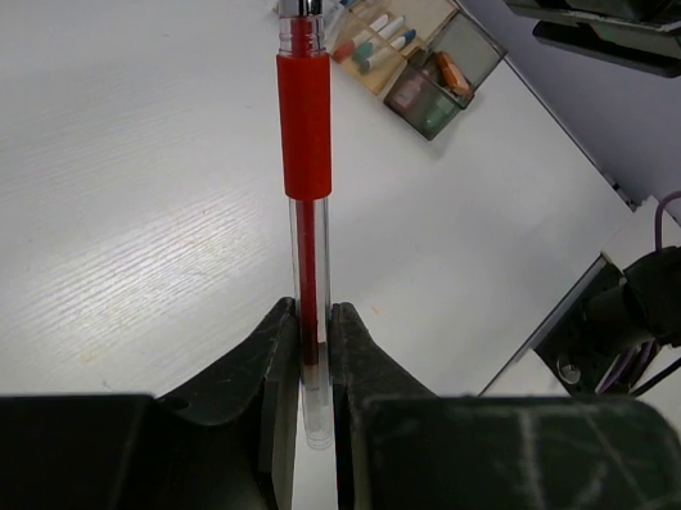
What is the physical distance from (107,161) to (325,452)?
287 millimetres

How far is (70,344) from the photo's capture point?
33.3 centimetres

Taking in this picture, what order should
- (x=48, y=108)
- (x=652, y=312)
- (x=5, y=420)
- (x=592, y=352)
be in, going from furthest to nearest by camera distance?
(x=592, y=352) → (x=652, y=312) → (x=48, y=108) → (x=5, y=420)

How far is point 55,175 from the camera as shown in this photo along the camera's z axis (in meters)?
0.378

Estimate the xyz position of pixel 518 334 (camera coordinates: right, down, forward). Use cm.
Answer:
(18.2, 8.1, 51.4)

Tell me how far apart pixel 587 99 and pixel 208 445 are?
32.62 inches

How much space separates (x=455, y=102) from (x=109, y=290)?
38.7 centimetres

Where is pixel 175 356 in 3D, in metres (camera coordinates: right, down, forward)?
(-0.119, 0.073, 0.360)

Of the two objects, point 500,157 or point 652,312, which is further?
point 500,157

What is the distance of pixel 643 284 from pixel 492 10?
509mm

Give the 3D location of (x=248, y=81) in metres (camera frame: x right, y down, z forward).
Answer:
(-0.093, -0.175, 0.506)

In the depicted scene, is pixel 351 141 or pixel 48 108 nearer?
pixel 48 108

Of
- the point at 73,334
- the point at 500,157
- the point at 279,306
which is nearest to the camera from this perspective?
the point at 279,306

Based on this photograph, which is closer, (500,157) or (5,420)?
(5,420)

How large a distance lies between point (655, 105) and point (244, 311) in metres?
0.637

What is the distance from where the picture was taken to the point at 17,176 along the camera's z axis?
36.6 cm

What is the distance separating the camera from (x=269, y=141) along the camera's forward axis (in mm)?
483

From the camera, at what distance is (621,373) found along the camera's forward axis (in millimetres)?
548

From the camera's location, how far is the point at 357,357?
9.7 centimetres

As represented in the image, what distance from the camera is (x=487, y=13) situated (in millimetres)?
781

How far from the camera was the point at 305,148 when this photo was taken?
0.342 feet

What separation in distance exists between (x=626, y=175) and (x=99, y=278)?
28.86 inches

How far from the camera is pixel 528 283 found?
554 millimetres
